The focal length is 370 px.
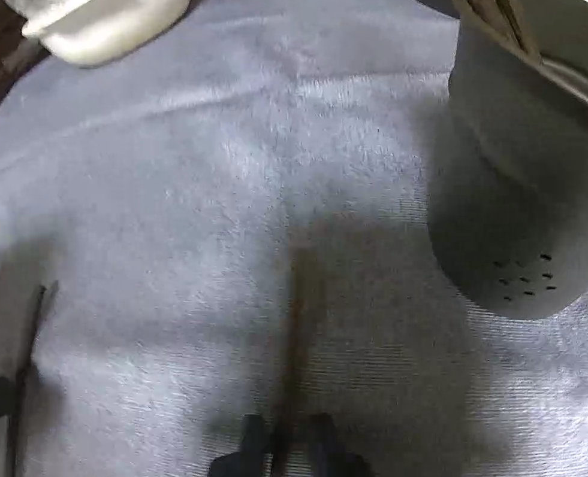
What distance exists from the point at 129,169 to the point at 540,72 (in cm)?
21.0

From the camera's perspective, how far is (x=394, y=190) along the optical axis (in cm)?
16.2

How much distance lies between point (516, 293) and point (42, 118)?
39.0 cm

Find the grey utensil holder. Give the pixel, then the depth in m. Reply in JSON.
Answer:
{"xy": [547, 195], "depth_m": 0.069}

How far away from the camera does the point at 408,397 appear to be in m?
0.117

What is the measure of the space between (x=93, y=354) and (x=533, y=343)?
192 millimetres

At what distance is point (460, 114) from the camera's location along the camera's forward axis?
8.8 centimetres

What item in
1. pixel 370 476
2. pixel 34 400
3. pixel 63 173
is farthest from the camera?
pixel 63 173

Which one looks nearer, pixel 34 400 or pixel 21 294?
pixel 34 400

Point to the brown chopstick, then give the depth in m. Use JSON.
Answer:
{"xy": [299, 313], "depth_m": 0.140}

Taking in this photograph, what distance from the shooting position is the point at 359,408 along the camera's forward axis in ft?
0.388

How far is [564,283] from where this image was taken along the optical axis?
0.301ft

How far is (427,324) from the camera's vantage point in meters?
0.130

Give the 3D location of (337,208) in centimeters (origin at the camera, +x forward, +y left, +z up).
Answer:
(16.2, -1.9, 1.3)

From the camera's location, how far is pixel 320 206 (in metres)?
0.164

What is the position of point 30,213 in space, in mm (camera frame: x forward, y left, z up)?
(215, 185, 30)

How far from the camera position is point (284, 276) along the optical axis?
15.0cm

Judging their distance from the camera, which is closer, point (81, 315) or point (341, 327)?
point (341, 327)

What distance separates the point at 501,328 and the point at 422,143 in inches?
3.81
